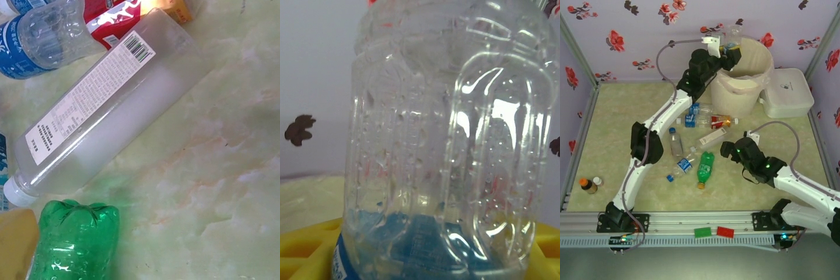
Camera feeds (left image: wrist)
gripper-frame in-plane TCP move to the green bottle @ x=75, y=242 (millimetres; use signs: + is left and up) ... 65, -86
gripper advance needed to reach the green bottle @ x=75, y=242 (millimetres) ... 62
